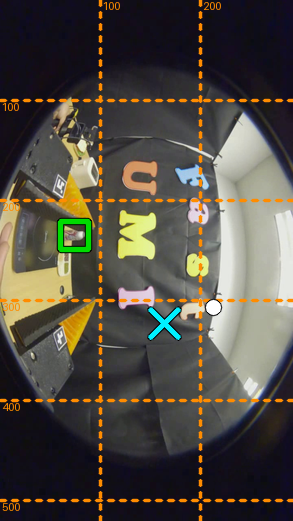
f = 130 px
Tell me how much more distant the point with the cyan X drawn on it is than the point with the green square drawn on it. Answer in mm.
368 millimetres
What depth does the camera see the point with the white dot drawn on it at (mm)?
1128 millimetres
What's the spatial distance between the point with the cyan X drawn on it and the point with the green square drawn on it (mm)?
980 millimetres
